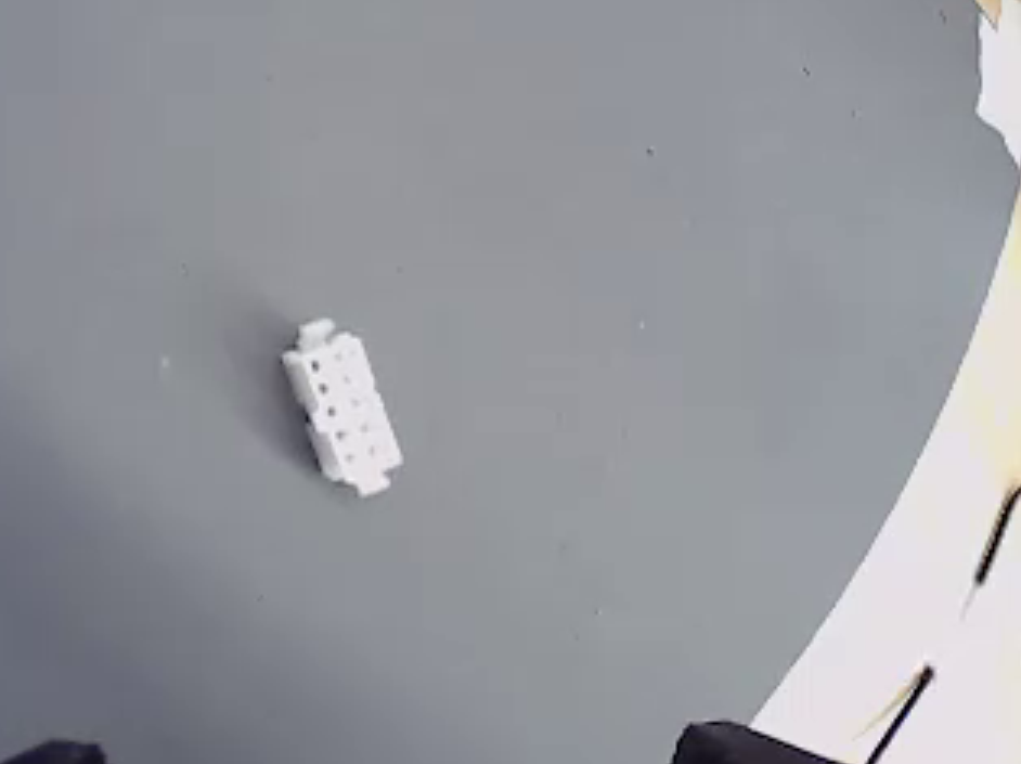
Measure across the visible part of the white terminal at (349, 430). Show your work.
Actual size ≈ 3.1 cm
Endpoints: (311, 321), (372, 493)
Apparent size = √((372 − 311)² + (493 − 321)²) = 182 px
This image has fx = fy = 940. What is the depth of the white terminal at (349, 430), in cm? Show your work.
Depth = focal length × actual size / apparent size = 940 × 3.1 / 182 = 16.0 cm
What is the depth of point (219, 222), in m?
0.171
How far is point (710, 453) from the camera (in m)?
0.187
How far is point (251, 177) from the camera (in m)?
0.172
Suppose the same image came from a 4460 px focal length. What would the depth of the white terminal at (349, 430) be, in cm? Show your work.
Depth = focal length × actual size / apparent size = 4460 × 3.1 / 182 = 76.0 cm
